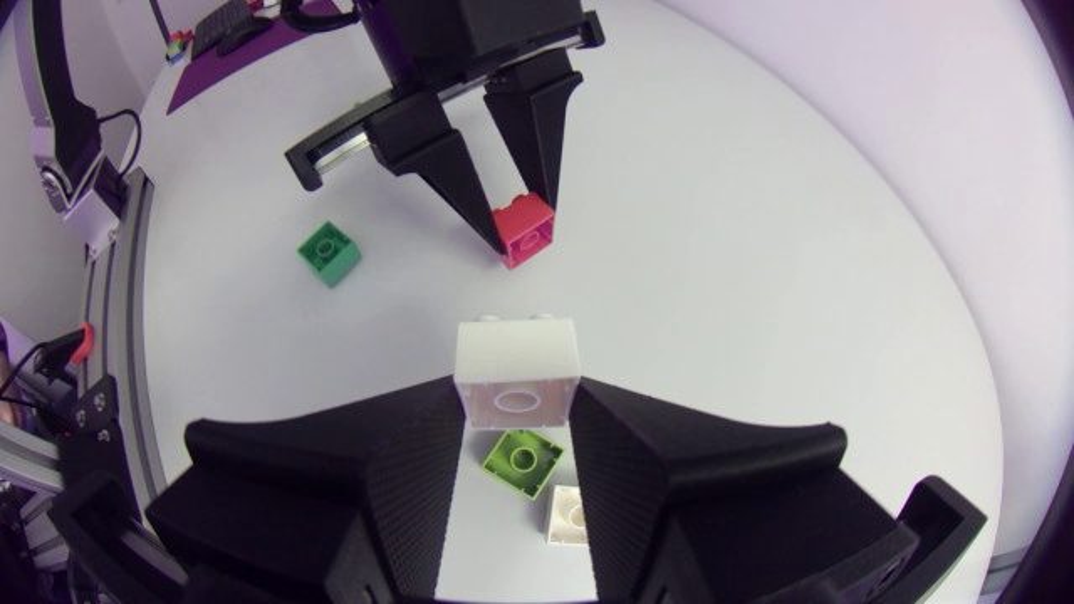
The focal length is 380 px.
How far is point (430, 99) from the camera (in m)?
0.14
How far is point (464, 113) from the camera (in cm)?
33.1
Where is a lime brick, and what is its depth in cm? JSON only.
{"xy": [524, 462], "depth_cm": 17.9}
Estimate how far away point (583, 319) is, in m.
0.24
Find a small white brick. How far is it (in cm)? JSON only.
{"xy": [568, 514], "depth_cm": 16.3}
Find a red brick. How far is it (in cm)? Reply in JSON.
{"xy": [524, 227], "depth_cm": 19.5}
